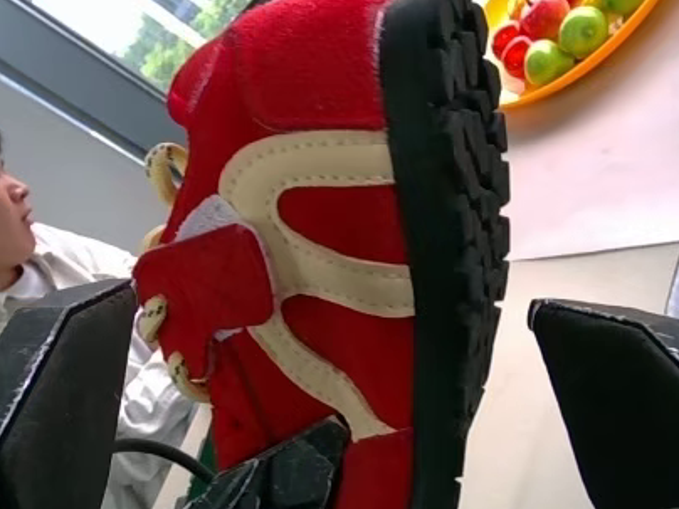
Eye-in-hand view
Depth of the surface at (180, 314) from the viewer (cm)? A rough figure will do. 15 cm
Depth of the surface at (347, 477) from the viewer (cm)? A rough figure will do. 13 cm
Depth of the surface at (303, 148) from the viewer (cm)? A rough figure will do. 12 cm
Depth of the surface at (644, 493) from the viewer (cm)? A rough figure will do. 8 cm
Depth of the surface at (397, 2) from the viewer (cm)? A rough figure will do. 11 cm
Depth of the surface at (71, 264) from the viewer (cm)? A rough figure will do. 91 cm
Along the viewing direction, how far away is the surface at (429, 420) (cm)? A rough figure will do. 12 cm
